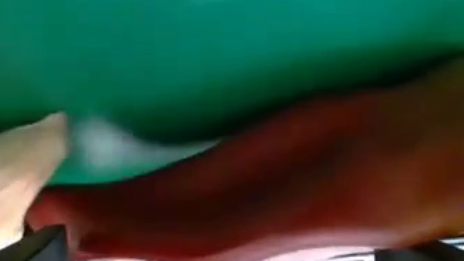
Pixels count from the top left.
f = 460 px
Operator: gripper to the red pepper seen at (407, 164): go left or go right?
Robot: Right
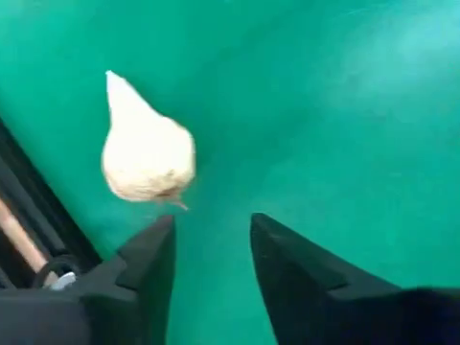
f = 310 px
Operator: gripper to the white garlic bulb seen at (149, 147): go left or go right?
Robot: Left
